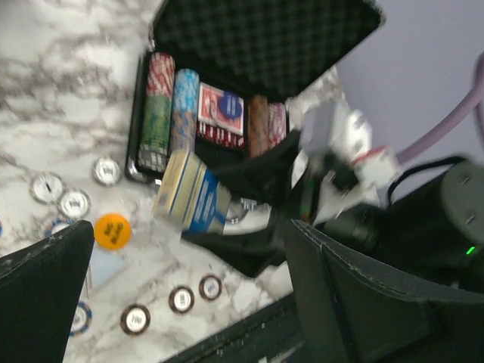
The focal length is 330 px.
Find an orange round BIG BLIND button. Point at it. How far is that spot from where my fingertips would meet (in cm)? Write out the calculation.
Where the fingertips would meet: pixel (189, 226), depth ≈ 14.9 cm
Orange round BIG BLIND button: pixel (112, 228), depth ≈ 43.3 cm
Ahead = object depth - fingertip depth = 43.3 - 14.9 = 28.4 cm
Right of the fingertips ≈ -11.6 cm
Down from the fingertips ≈ 3.9 cm
Distance = √(ahead² + right² + down²) = √(28.4² + (-11.6)² + 3.9²) = 30.9 cm
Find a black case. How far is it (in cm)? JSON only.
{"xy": [259, 45], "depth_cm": 52.2}
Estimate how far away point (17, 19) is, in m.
0.429
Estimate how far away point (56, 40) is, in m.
0.452
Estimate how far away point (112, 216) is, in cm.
43.7
